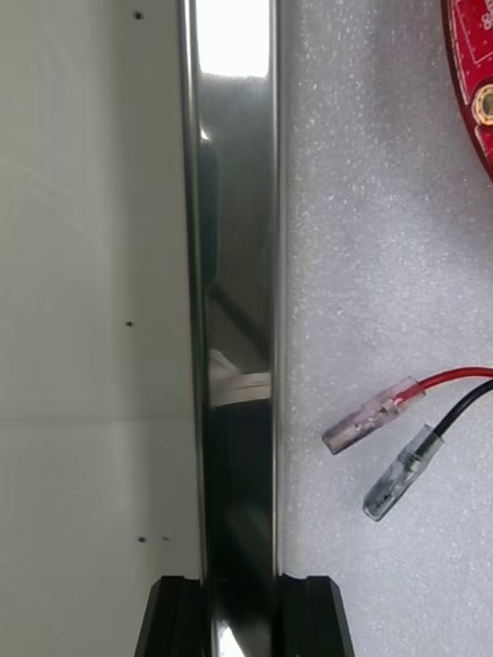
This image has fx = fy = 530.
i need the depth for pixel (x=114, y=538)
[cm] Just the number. 14
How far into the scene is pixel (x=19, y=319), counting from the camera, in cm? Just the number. 12
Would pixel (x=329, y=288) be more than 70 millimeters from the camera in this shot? Yes
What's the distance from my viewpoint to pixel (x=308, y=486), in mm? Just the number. 145
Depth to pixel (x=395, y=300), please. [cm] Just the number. 14
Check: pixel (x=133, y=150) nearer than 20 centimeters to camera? Yes
